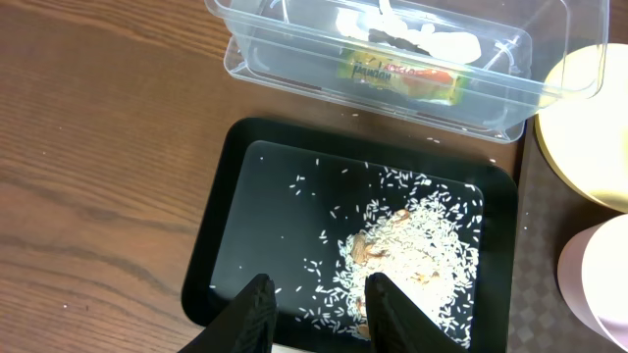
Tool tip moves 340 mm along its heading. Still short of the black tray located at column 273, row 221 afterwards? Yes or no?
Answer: No.
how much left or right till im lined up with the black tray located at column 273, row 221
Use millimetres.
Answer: left: 42
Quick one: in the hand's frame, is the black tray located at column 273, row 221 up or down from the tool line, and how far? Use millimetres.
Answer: down: 105
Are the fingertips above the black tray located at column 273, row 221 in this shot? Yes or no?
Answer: No.
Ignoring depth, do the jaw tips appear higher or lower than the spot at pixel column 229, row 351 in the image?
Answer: Higher.
